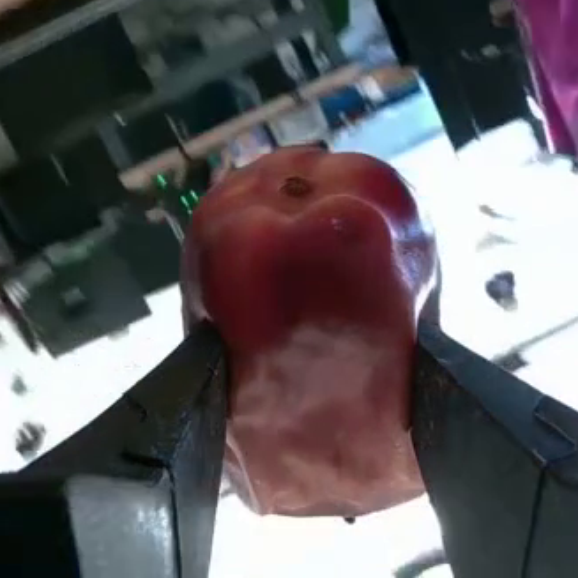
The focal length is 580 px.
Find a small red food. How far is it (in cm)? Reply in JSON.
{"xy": [310, 327], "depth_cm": 9.4}
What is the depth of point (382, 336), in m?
0.09
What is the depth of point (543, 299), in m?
3.13
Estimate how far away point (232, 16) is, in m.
2.94
